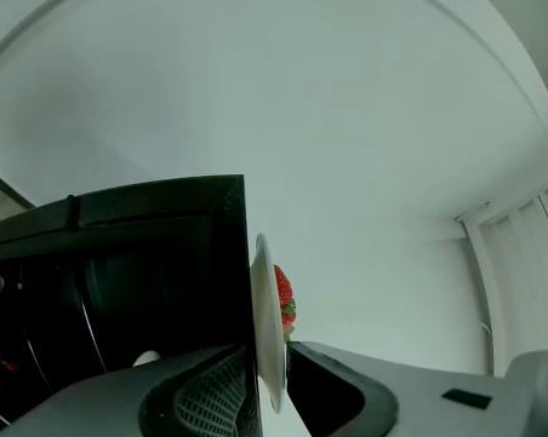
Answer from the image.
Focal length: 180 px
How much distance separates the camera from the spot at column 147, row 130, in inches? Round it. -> 16
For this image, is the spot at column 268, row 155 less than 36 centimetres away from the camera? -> no
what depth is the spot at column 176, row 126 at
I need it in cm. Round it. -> 43
